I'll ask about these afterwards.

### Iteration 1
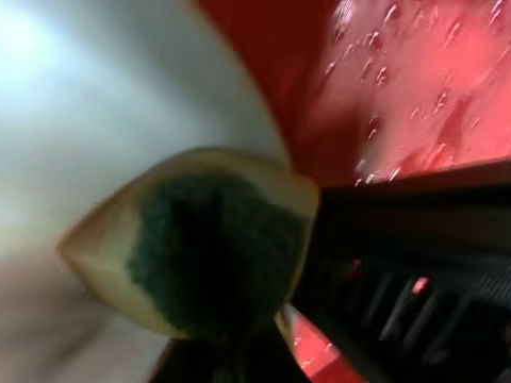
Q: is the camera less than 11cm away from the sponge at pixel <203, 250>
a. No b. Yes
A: b
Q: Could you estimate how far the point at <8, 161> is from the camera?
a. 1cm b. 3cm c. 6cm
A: c
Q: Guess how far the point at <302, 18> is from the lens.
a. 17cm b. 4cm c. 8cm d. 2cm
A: c

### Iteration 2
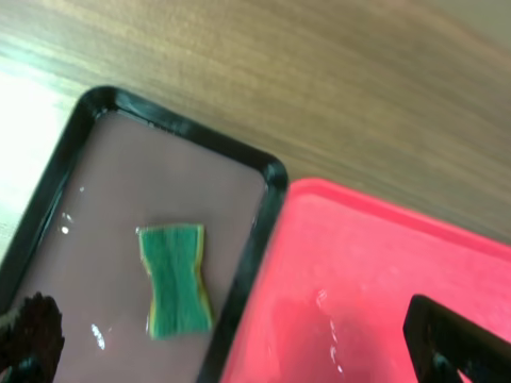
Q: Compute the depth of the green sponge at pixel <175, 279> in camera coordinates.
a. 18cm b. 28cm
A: b
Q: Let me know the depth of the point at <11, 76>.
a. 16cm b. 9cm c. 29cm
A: c
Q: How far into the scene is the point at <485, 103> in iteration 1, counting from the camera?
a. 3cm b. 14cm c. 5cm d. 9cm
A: b
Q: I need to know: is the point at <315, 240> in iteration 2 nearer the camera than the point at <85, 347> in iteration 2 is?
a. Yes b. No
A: b
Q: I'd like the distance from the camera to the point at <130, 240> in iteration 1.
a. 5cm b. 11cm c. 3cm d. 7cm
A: d
